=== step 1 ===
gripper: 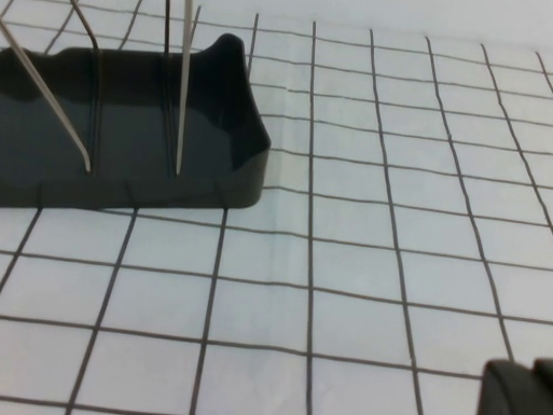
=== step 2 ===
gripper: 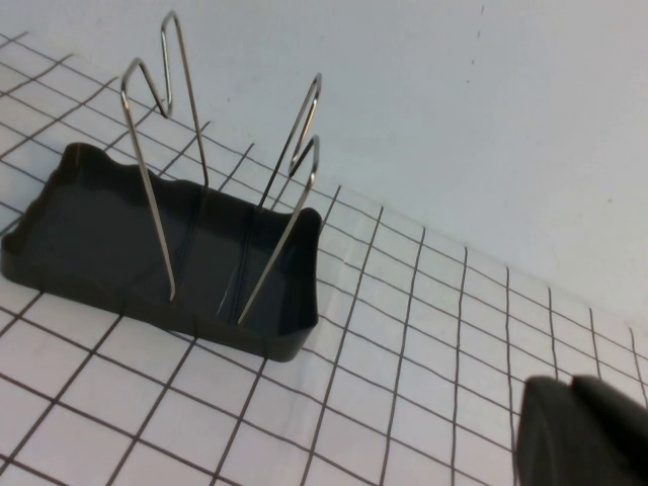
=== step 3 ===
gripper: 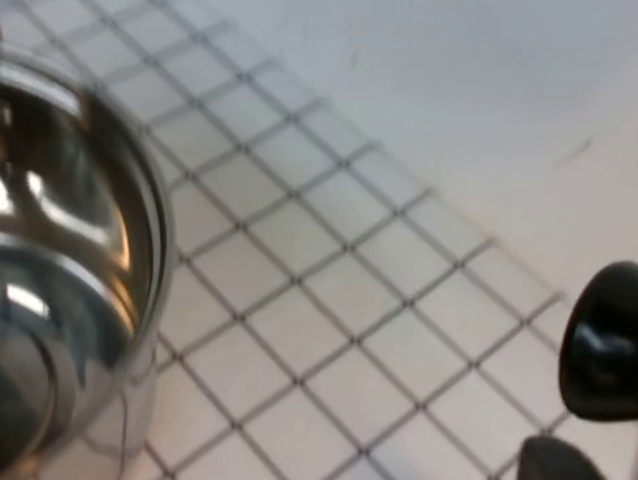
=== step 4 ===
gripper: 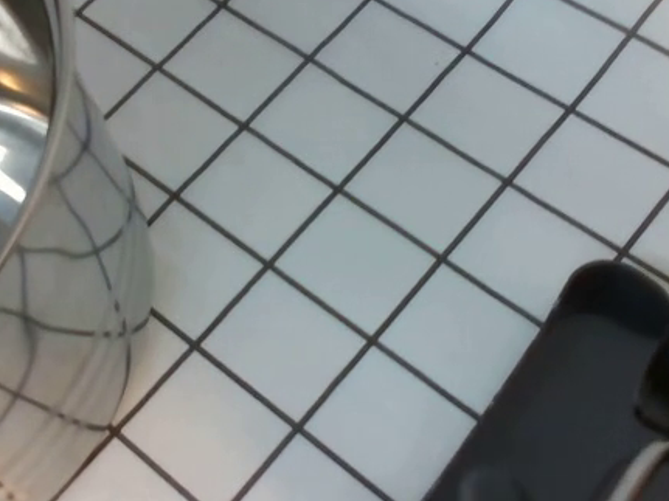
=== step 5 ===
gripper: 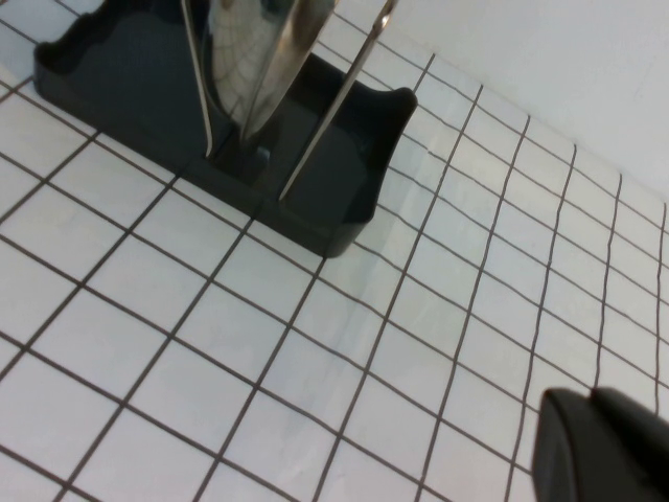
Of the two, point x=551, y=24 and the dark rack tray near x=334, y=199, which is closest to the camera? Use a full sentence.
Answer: Between the dark rack tray near x=334, y=199 and point x=551, y=24, the nearer to the camera turns out to be the dark rack tray near x=334, y=199.
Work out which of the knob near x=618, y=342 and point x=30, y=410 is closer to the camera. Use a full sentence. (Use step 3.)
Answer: Of the knob near x=618, y=342 and point x=30, y=410, the lower depth value goes to the knob near x=618, y=342.
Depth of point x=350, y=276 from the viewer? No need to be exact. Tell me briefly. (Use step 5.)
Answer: Point x=350, y=276 sits 38 cm from the camera.
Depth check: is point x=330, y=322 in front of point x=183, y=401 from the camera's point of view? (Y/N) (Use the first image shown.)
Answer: N.
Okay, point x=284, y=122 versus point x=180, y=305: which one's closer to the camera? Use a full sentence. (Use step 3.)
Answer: Of point x=284, y=122 and point x=180, y=305, the lower depth value goes to point x=180, y=305.
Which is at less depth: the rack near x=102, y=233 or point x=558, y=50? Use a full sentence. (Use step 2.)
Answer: Between the rack near x=102, y=233 and point x=558, y=50, the one more in the foreground is the rack near x=102, y=233.
